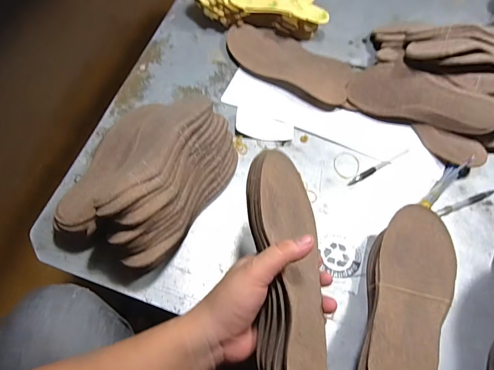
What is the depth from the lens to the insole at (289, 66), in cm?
64.0
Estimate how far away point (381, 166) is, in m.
0.572
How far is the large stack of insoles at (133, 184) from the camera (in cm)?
49.8
